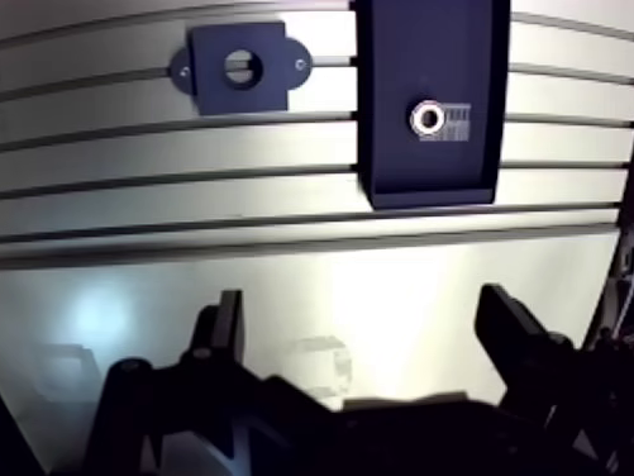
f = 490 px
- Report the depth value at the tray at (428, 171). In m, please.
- Around 0.45m.
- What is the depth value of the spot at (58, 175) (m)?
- Around 0.41m.
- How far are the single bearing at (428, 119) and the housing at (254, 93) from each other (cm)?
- Around 16cm.
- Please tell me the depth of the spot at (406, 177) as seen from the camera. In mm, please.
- Around 453mm.
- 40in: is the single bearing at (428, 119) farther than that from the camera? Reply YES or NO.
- NO.
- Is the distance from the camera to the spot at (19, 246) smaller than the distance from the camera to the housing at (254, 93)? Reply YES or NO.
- NO.
